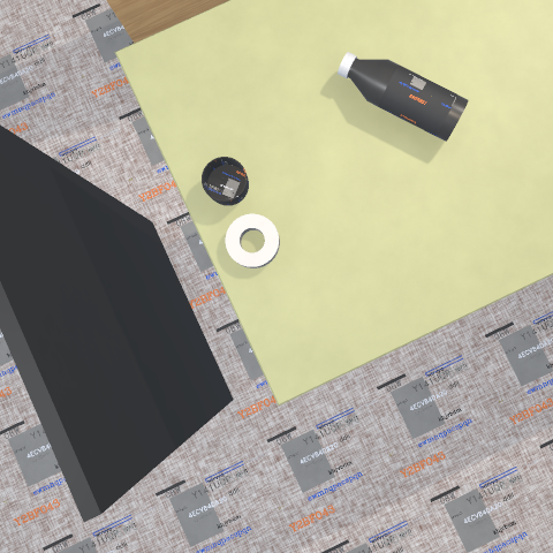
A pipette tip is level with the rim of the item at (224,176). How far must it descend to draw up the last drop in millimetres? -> roughly 30 mm
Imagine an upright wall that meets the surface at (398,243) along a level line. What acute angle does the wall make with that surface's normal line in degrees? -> roughly 0°
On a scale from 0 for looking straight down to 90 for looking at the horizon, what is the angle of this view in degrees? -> roughly 6°
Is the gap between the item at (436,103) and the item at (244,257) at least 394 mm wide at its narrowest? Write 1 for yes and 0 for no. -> 0
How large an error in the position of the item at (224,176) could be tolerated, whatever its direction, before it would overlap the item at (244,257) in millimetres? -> roughly 20 mm
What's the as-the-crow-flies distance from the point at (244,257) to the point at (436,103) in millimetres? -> roughly 304 mm
